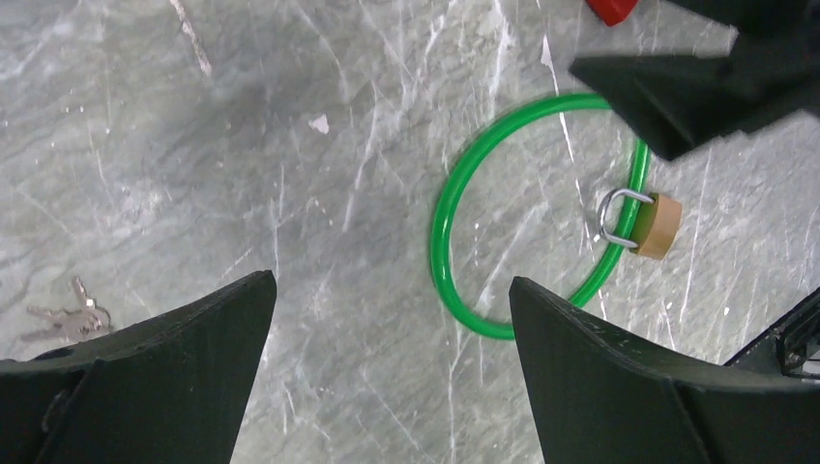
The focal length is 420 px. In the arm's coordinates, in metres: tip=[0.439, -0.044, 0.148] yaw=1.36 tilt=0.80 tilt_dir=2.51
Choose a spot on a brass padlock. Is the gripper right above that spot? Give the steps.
Brass padlock: at (656, 227)
Where the gripper would land: (319, 228)
Error right in the picture: about 0.292 m
Error up in the picture: about -0.011 m
Picture right, in the arm's axes = (cos(yaw), sin(yaw)) = (cos(1.36), sin(1.36)) = (0.209, 0.978)
Picture up, in the arm's axes = (-sin(yaw), cos(yaw)) = (-0.978, 0.209)
Move = error right * picture right + error up * picture up = 0.292 * (0.209, 0.978) + (-0.011) * (-0.978, 0.209) = (0.072, 0.283) m
New position = tip + move = (0.439, -0.044) + (0.072, 0.283) = (0.511, 0.239) m
Length of the move = sqrt(0.072^2 + 0.283^2) = 0.292 m
Lined up (within 0.02 m)? 0.292 >= 0.02, so no
